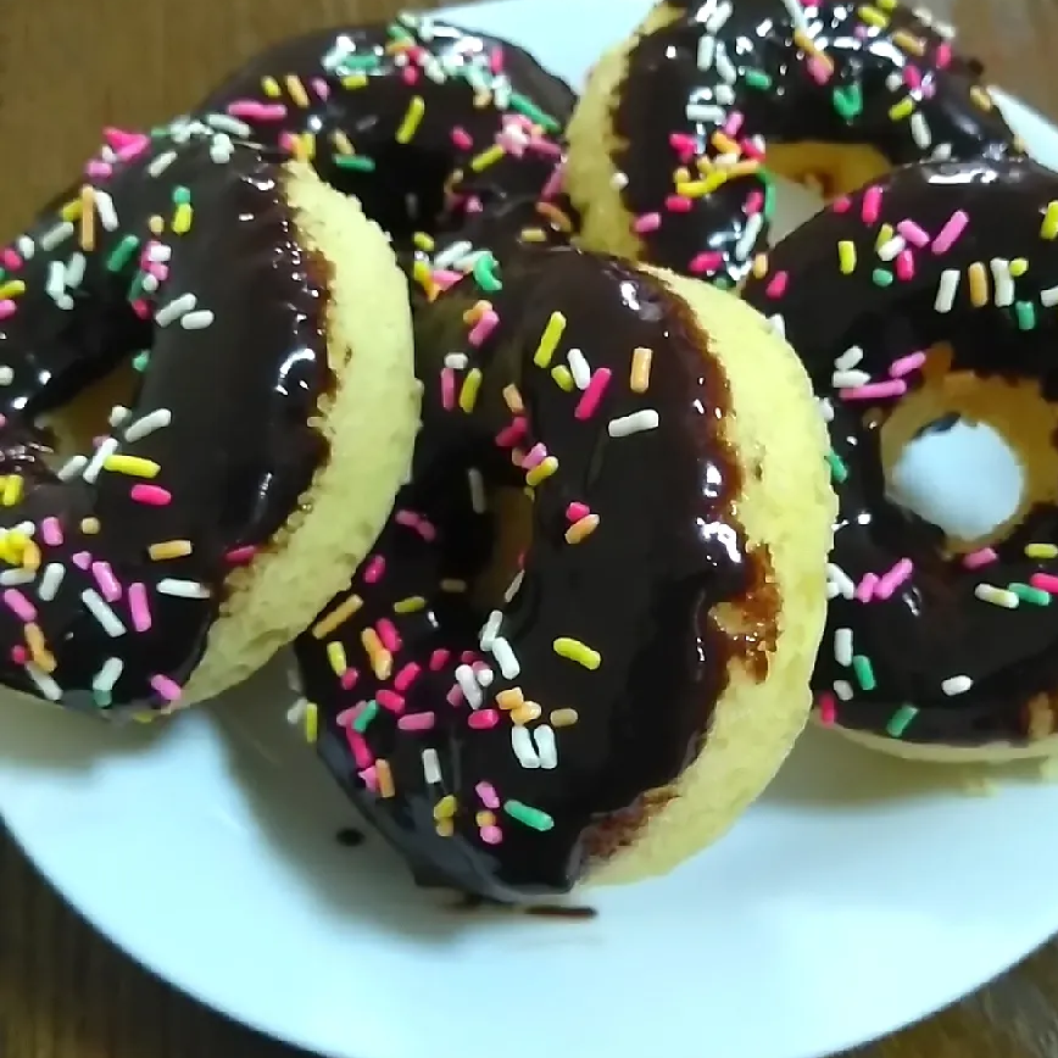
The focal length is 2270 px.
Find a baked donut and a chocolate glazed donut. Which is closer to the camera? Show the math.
Baked donut: at (596, 590), depth ≈ 29.2 cm
Chocolate glazed donut: at (405, 117), depth ≈ 36.5 cm
Depths: 29.2 < 36.5
Answer: baked donut
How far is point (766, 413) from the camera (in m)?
0.300
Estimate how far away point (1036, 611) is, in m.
0.314
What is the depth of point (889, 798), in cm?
32.7
